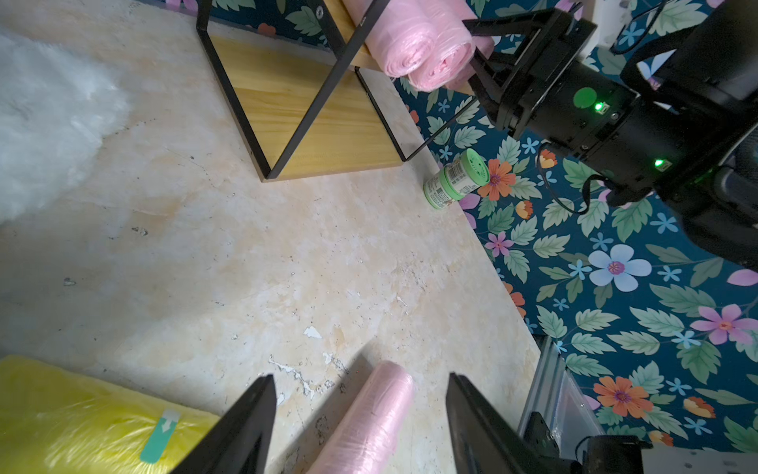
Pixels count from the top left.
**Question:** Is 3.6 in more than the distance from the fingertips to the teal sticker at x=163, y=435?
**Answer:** No.

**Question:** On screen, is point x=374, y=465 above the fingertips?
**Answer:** No.

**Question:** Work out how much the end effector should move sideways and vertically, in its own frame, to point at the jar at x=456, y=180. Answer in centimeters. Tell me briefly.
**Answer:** Go 16.5 cm right and 4.2 cm down.

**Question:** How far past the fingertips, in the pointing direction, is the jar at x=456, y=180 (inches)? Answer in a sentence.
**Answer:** The along-axis distance from the fingertips to the jar at x=456, y=180 works out to 16.4 in.

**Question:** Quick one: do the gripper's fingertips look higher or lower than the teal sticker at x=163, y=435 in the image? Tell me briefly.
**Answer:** The gripper's fingertips are higher in the image.

